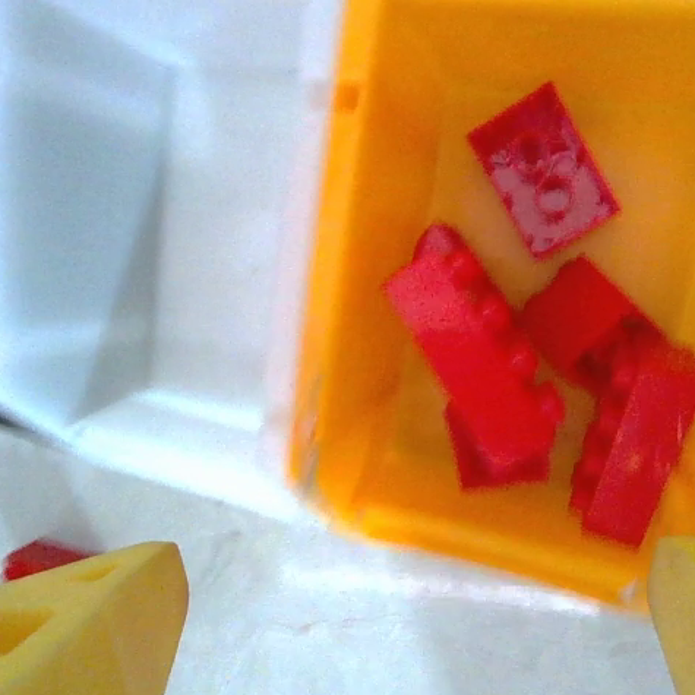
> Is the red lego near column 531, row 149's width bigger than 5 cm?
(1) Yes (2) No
(2)
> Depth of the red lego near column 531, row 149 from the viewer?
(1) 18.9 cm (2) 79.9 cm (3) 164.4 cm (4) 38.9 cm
(1)
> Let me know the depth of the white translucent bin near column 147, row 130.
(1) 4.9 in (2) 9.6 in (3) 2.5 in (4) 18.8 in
(2)
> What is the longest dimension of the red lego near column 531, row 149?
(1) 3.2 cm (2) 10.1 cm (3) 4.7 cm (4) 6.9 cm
(3)
